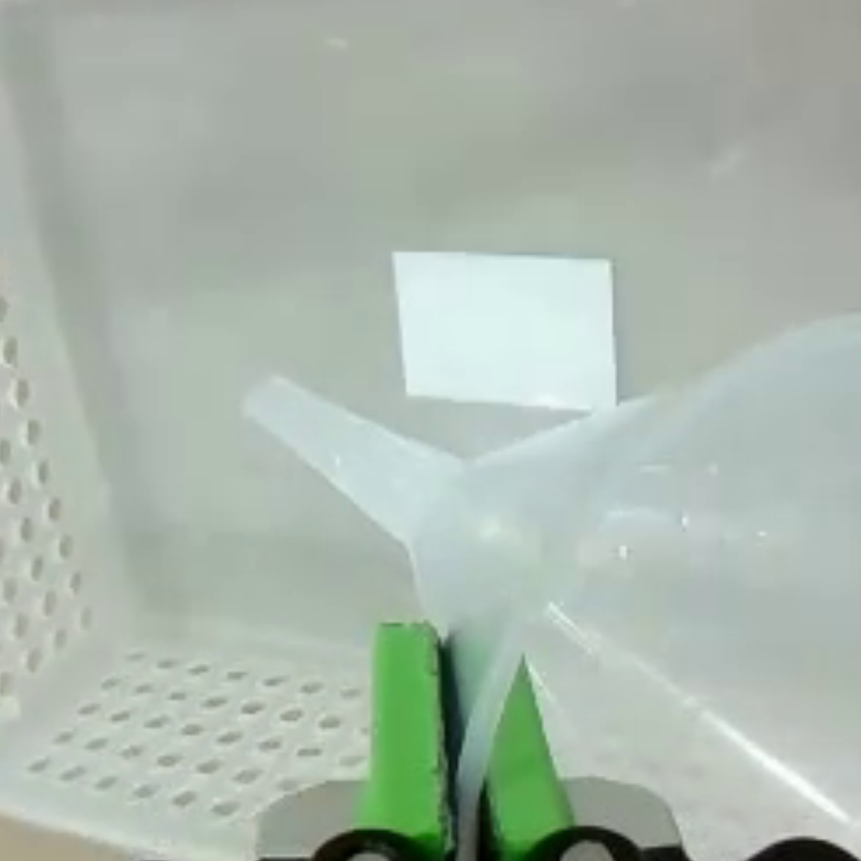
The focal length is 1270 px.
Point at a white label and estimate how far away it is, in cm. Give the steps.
Location: (498, 327)
Edges: (400, 327), (614, 336)
Apparent size = √((614 - 400)² + (336 - 327)²) = 214 px
Physical size ≈ 5.0 cm
Depth = focal length · physical size / apparent size = 1270 · 5.0 / 214 = 29.7 cm
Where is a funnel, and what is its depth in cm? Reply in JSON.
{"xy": [733, 565], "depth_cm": 28.3}
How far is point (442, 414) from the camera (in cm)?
29.8
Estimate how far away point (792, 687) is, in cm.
28.6
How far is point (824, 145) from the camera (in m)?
0.237
